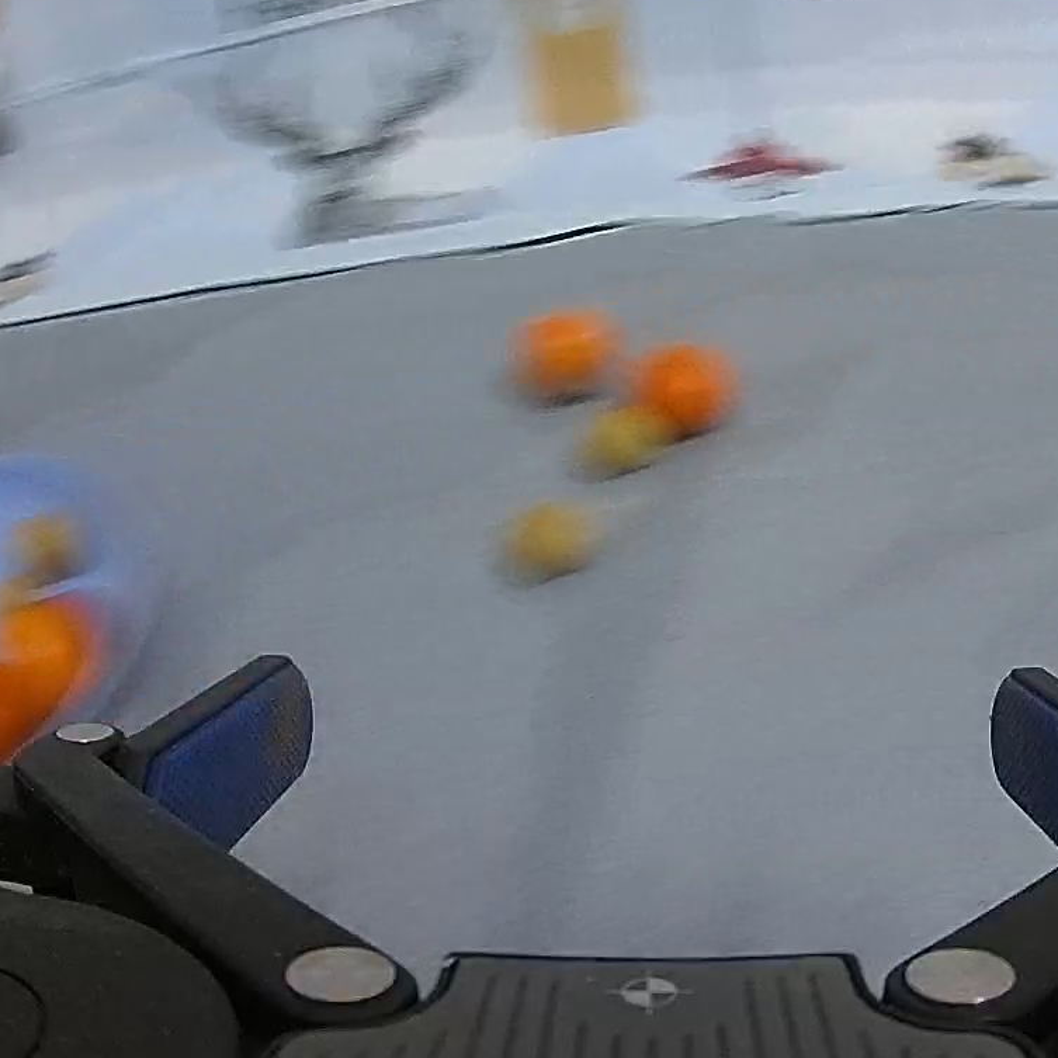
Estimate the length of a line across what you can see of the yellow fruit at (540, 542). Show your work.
Real size ≈ 3.3 cm
Endpoints: (504, 554), (595, 526)
Size in the image = √((595 − 504)² + (554 − 526)²) = 95 px
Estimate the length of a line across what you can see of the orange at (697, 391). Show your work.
Real size ≈ 3.8 cm
Endpoints: (650, 354), (727, 415)
Size in the image = √((727 − 650)² + (415 − 354)²) = 98 px
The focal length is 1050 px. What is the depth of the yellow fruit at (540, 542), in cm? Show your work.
Distance from the camera = focal length × real size ÷ size in the image = 1050 × 3.3 ÷ 95 = 36.5 cm
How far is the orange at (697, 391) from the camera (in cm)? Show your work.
Distance from the camera = focal length × real size ÷ size in the image = 1050 × 3.8 ÷ 98 = 40.7 cm
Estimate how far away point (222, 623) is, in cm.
34.6
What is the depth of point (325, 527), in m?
0.384
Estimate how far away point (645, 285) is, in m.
0.500
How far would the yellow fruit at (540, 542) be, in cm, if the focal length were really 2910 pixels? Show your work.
Distance from the camera = focal length × real size ÷ size in the image = 2910 × 3.3 ÷ 95 = 101.1 cm
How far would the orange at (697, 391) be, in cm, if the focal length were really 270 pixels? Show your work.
Distance from the camera = focal length × real size ÷ size in the image = 270 × 3.8 ÷ 98 = 10.5 cm
